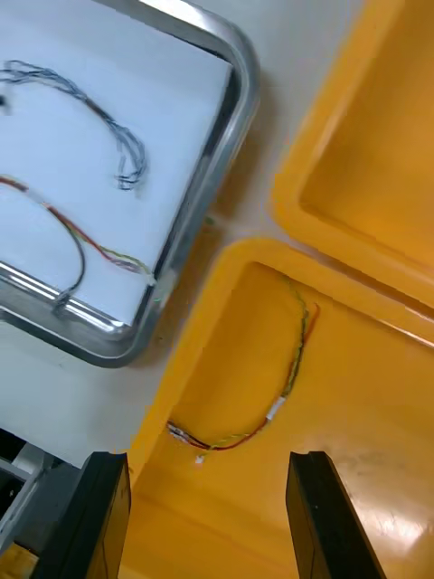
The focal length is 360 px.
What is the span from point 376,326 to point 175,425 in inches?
7.54

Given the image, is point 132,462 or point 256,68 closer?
point 256,68

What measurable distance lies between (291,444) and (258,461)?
35mm

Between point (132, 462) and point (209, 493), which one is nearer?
point (132, 462)

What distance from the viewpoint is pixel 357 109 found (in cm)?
23.6

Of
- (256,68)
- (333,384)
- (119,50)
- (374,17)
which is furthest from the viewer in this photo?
(333,384)

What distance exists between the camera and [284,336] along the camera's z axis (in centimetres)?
28.6

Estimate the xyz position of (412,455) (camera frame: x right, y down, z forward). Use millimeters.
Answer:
(170, 139, 296)

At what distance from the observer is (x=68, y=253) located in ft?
0.97

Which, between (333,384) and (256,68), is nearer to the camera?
(256,68)

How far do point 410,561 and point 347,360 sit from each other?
21.0 centimetres

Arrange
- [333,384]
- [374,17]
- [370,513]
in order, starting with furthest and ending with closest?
[370,513] → [333,384] → [374,17]

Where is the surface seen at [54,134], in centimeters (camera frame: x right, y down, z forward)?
(-11.8, -11.8, 27.0)

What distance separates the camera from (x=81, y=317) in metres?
0.30

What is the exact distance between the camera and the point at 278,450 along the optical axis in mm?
313

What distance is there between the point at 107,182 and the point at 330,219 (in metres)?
0.17

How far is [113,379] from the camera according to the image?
1.062 feet

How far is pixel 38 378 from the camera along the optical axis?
0.34 metres

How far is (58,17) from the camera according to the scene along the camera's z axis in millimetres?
248

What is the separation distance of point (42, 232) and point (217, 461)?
0.25 meters

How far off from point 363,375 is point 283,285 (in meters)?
0.10

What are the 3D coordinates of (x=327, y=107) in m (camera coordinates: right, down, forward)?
(0.061, -0.093, 0.181)

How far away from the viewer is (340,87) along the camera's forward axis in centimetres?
17.8
